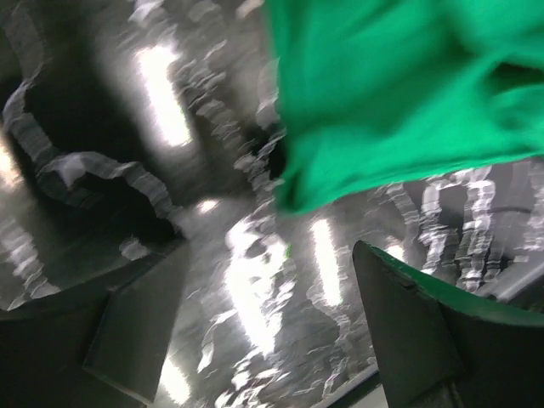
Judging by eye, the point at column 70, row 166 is 118 mm from the camera.
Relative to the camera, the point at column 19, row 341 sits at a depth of 51 mm.
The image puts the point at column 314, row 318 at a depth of 224 mm.
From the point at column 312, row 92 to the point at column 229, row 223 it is 71 mm.
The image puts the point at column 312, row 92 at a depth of 147 mm.
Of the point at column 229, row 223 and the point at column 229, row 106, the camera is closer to the point at column 229, row 106.
